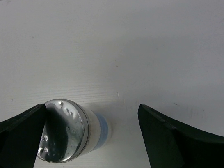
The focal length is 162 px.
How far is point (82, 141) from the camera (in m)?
0.142
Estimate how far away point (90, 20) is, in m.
0.313
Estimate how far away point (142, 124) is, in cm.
13.4
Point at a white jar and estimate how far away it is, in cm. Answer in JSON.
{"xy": [69, 131], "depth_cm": 14.4}
